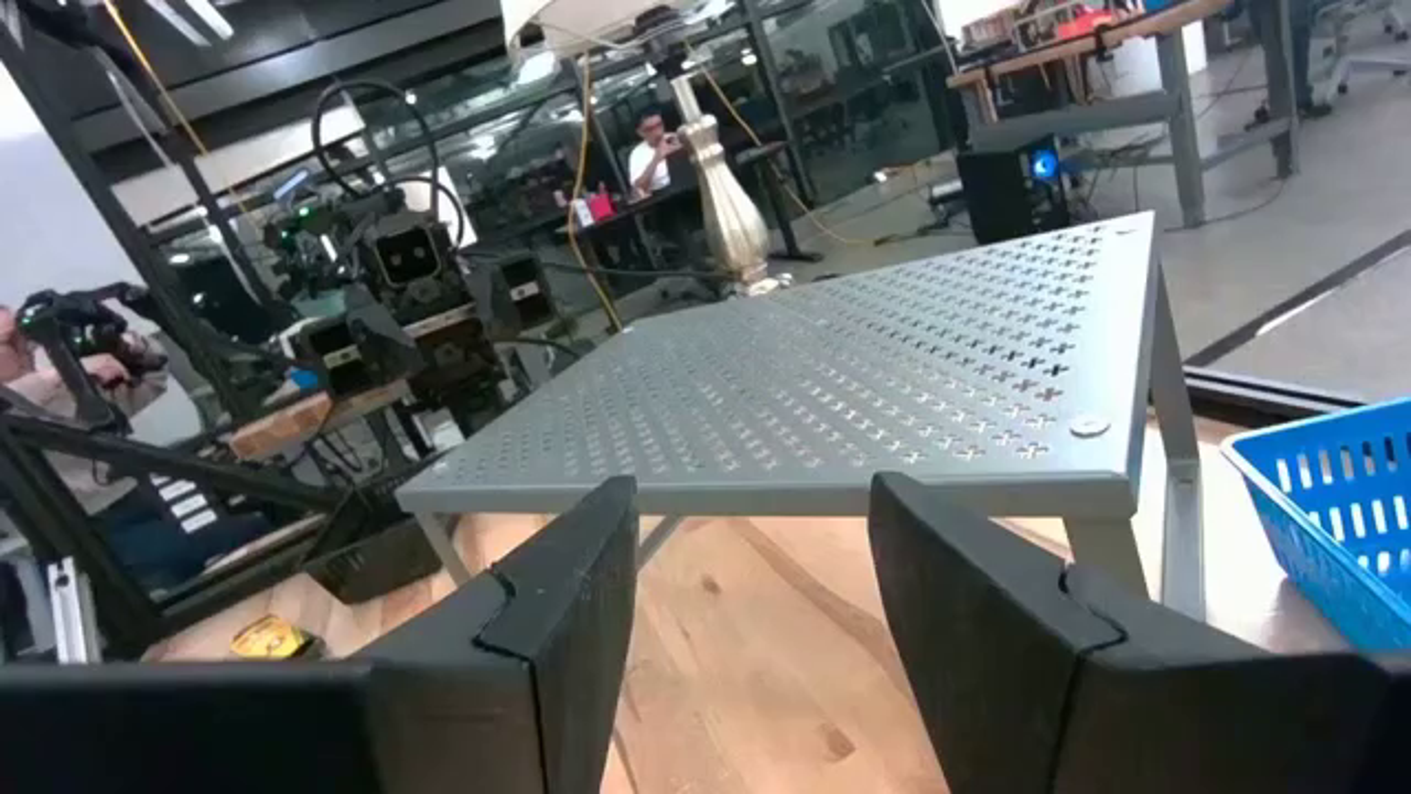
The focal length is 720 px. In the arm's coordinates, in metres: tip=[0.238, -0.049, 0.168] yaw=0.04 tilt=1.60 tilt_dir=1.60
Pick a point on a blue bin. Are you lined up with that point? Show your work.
Blue bin: at (1326, 466)
Where the gripper would land, going straight down: (878, 759)
Offset right in the image ≈ 0.194 m
Offset up in the image ≈ 0.162 m
Image right, in the arm's axes = (cos(yaw), sin(yaw)) = (cos(0.04), sin(0.04)) = (0.999, 0.040)
Image up, in the arm's axes = (-sin(yaw), cos(yaw)) = (-0.040, 0.999)
Move = offset right × image right + offset up × image up = 0.194 × (0.999, 0.040) + 0.162 × (-0.040, 0.999) = (0.187, 0.170) m
Target = tip + move = (0.238, -0.049) + (0.187, 0.170) = (0.425, 0.121) m
Length of the move = √(0.187² + 0.170²) = 0.253 m
Lined up (within 0.02 m)? 0.253 ≥ 0.02, so no
